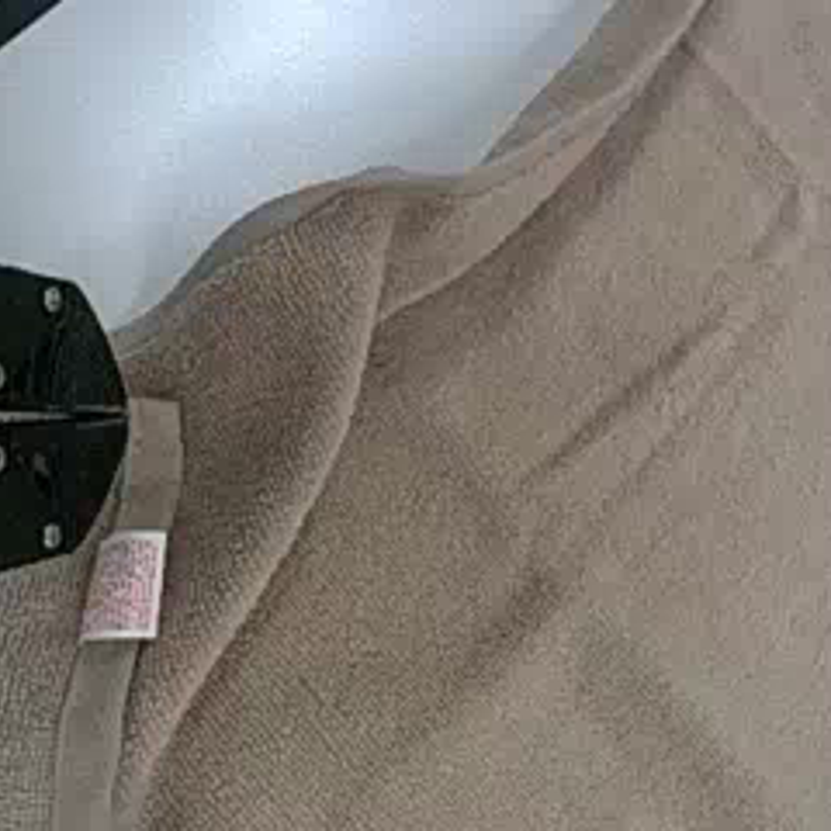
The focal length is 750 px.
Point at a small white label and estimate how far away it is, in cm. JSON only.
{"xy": [122, 583], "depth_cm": 19.3}
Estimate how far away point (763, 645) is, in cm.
26.0
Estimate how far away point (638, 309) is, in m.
0.274
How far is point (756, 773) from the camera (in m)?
0.248
